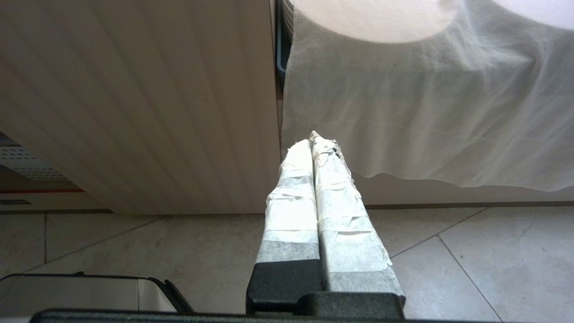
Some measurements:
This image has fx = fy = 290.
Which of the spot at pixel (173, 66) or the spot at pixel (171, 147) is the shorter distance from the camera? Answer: the spot at pixel (173, 66)
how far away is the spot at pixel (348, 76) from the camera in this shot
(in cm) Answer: 34.2 cm
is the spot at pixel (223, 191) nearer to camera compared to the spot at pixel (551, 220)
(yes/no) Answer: yes
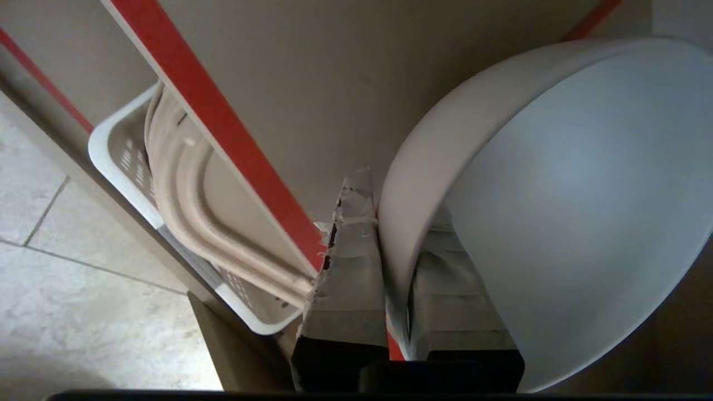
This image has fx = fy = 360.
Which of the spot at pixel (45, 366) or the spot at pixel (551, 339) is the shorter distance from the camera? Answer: the spot at pixel (551, 339)
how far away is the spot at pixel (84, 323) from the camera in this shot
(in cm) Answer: 51.2 cm
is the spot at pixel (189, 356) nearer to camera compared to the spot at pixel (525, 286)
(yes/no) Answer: no
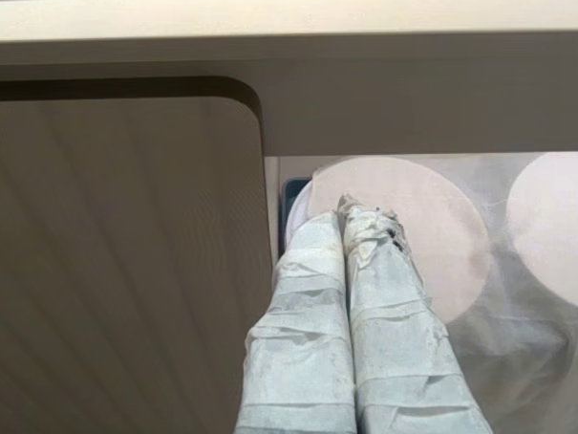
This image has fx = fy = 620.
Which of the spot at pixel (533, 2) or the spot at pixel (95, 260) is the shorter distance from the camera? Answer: the spot at pixel (533, 2)
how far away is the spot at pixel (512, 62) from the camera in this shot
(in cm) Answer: 30.6 cm
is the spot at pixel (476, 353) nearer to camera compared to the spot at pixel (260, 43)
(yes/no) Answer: no
